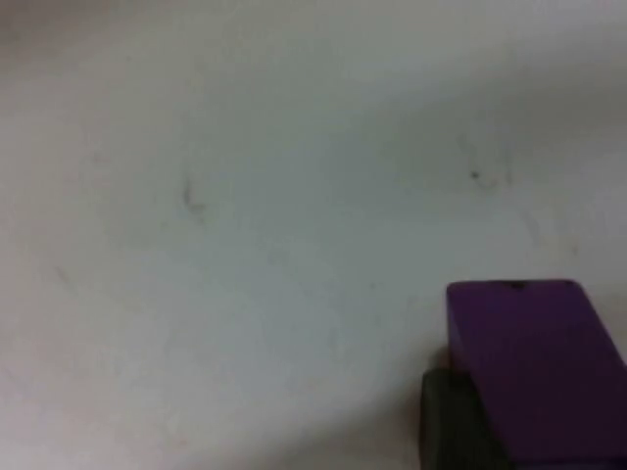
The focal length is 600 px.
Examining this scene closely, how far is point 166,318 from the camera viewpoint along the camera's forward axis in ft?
0.410

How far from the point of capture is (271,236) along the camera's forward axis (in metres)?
0.129

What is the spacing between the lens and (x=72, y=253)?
124 mm

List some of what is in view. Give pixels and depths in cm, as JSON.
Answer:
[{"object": "purple block", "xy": [529, 362], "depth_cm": 11.4}]

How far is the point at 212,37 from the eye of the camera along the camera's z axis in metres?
0.131

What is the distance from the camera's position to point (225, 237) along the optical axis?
0.128 m

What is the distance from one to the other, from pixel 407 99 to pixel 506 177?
0.095 ft

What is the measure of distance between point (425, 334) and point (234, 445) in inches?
1.84

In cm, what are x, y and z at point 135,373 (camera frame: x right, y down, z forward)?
(-3.6, 2.5, 12.3)

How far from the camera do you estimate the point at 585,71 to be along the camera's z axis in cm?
14.3

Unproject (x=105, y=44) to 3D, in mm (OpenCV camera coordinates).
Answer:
(-44, -44, 128)

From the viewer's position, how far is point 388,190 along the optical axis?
134 mm

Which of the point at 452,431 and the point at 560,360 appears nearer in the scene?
the point at 452,431

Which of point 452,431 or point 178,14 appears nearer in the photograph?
point 452,431

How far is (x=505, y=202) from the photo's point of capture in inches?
5.41

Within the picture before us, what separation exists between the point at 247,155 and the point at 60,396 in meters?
0.063

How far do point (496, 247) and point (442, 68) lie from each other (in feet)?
0.143
